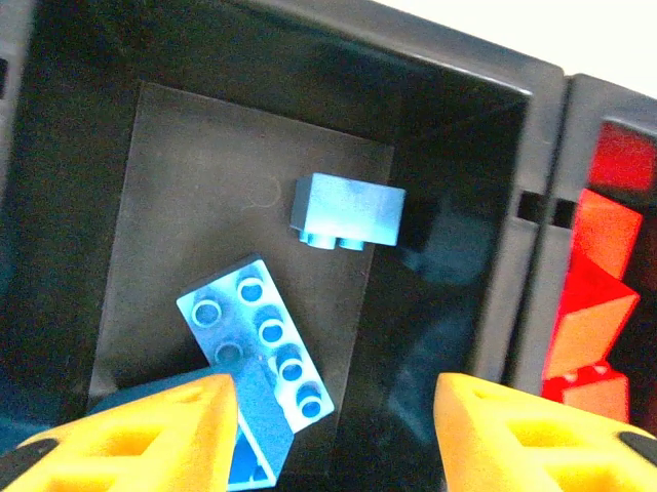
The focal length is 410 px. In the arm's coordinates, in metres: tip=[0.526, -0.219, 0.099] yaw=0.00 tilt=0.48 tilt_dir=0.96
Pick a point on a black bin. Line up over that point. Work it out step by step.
Black bin: pixel (456, 107)
Going straight down, the gripper lands at: (294, 336)
Error right in the picture ≈ 0.040 m
Error up in the picture ≈ 0.072 m
Picture right, in the arm's axes = (cos(yaw), sin(yaw)) = (cos(0.00), sin(0.00)) = (1.000, 0.000)
Picture up, in the arm's axes = (-sin(yaw), cos(yaw)) = (0.000, 1.000)
Move = error right · picture right + error up · picture up = 0.040 · (1.000, 0.000) + 0.072 · (0.000, 1.000) = (0.040, 0.072) m
Goal = tip + move = (0.526, -0.219) + (0.040, 0.072) = (0.566, -0.147) m
Length of the move = √(0.040² + 0.072²) = 0.082 m
Lined up to begin with (within 0.02 m)? 0.082 ≥ 0.02, so no
